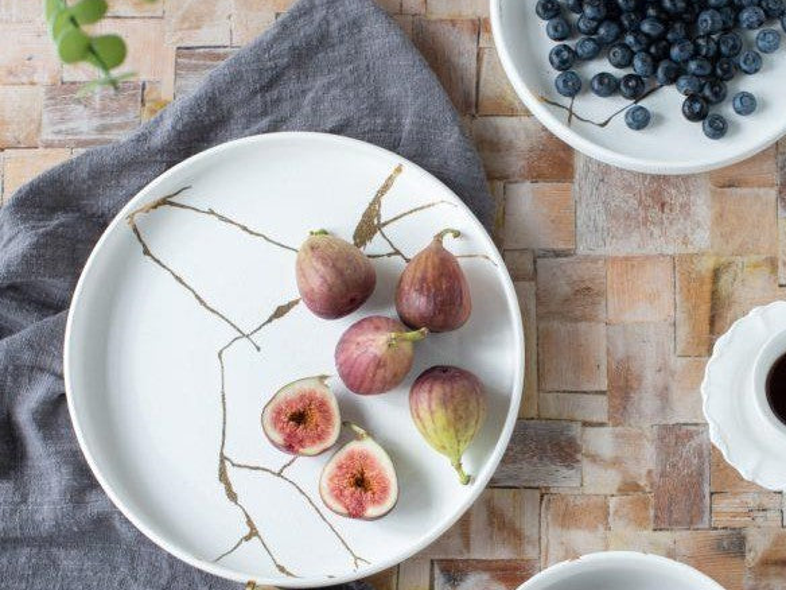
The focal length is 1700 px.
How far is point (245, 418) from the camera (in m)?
1.06
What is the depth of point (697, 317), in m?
1.08
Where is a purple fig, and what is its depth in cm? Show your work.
Location: (448, 411)
Opposite edges: (440, 365), (465, 485)
Size in the image = √((465 − 440)² + (485 − 365)²) = 123 px
Physical size ≈ 7.3 cm
Depth = focal length × physical size / size in the image = 1700 × 7.3 / 123 = 100.9 cm
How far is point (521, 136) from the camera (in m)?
1.09
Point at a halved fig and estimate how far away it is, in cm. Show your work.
Location: (360, 480)
Opposite edges: (358, 517), (361, 429)
Size in the image = √((361 − 358)² + (517 − 429)²) = 88 px
Physical size ≈ 5.4 cm
Depth = focal length × physical size / size in the image = 1700 × 5.4 / 88 = 104.3 cm
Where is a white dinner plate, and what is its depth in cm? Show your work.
Location: (222, 367)
Opposite edges: (206, 569), (339, 140)
Size in the image = √((339 − 206)² + (569 − 140)²) = 449 px
Physical size ≈ 28.1 cm
Depth = focal length × physical size / size in the image = 1700 × 28.1 / 449 = 106.4 cm
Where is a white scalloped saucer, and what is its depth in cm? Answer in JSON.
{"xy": [754, 429], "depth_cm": 103.7}
